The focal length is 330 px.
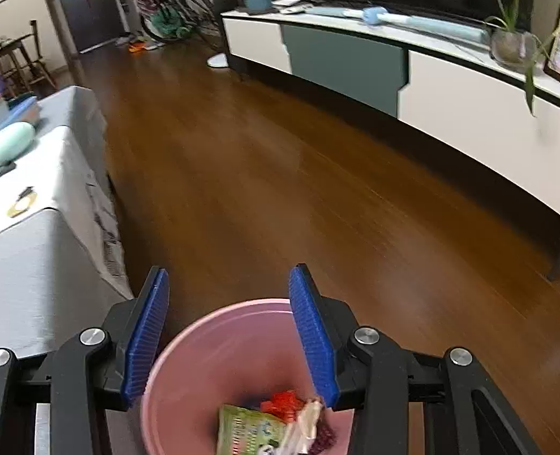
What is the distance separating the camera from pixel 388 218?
0.857m

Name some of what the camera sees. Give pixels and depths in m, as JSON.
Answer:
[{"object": "green packet", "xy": [246, 436], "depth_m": 0.429}, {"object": "pink bin", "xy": [173, 433], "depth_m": 0.317}, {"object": "TV cabinet", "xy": [442, 83], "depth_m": 0.675}]

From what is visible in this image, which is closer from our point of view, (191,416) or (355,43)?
(191,416)

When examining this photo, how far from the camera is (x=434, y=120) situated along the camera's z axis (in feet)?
2.517

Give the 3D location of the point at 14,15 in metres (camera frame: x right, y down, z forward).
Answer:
(-3.558, -2.893, 2.695)

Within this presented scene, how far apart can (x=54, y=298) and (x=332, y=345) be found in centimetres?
26.8

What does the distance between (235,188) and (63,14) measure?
18.533 feet

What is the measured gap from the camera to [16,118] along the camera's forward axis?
49.6cm

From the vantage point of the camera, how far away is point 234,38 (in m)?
1.499

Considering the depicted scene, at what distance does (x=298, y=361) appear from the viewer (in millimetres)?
443

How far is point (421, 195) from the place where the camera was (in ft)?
2.948

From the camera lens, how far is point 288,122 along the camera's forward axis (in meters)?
1.310

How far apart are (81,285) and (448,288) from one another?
27.87 inches

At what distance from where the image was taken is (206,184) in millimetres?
1078

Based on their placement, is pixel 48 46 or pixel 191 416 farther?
pixel 48 46

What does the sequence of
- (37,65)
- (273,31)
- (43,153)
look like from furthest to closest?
(37,65) > (273,31) > (43,153)

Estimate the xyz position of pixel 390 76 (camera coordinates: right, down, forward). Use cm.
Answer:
(32.2, -40.6, 81.9)

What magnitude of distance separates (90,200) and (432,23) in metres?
0.894
